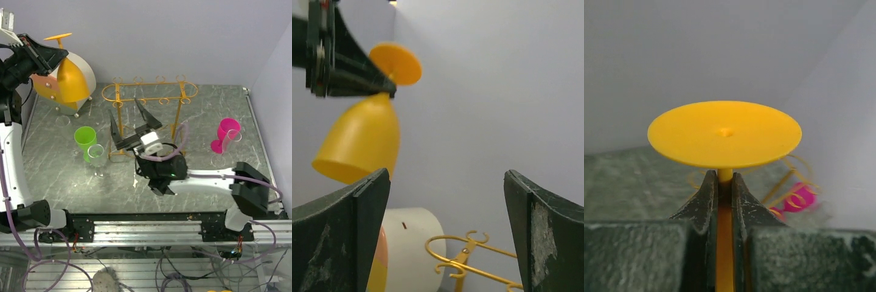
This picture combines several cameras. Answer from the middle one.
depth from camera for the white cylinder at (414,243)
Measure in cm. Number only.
56.8
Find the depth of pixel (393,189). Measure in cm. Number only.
83.1
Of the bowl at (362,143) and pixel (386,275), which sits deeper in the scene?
pixel (386,275)
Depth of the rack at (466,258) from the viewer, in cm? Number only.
29.2
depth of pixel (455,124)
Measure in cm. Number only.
72.3
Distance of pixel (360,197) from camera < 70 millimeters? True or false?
False
